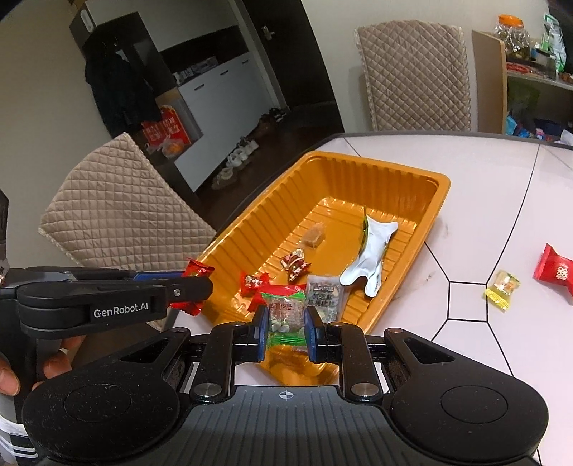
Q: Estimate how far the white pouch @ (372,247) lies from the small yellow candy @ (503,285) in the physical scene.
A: 0.157 m
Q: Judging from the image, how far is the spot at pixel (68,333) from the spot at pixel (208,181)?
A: 2.316 m
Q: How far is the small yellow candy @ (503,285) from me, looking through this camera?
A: 0.210 m
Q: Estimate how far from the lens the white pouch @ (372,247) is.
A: 0.285 m
